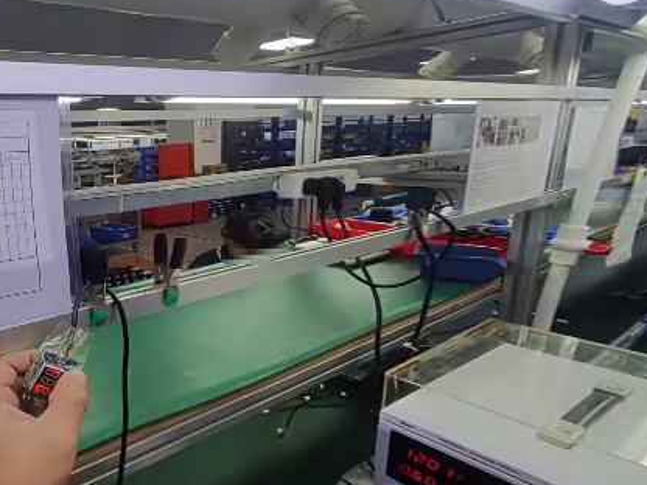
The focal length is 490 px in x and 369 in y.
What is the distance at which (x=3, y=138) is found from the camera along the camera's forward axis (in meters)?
0.252

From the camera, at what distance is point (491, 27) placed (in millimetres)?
1165

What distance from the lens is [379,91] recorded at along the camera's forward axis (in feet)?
3.035

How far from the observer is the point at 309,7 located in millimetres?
866

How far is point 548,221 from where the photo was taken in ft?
4.199

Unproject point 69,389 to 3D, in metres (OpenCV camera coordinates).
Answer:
(-0.141, 0.124, 0.277)

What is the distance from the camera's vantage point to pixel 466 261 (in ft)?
3.761

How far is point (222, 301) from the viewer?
0.970 m

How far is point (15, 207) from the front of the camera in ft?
0.894

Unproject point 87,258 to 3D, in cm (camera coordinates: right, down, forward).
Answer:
(-15.4, 1.8, 32.7)

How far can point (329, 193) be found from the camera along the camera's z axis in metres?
0.865
